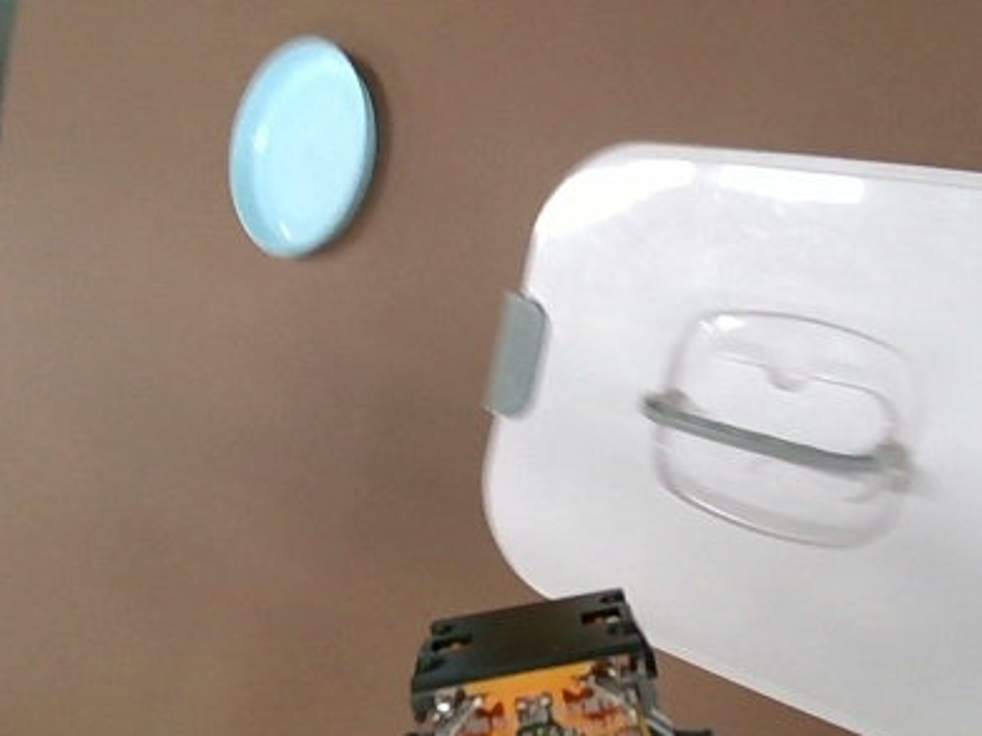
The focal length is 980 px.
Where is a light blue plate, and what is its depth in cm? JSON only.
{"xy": [305, 116], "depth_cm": 85.8}
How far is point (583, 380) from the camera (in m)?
0.495
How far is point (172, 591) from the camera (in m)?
0.970
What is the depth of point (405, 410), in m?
0.788
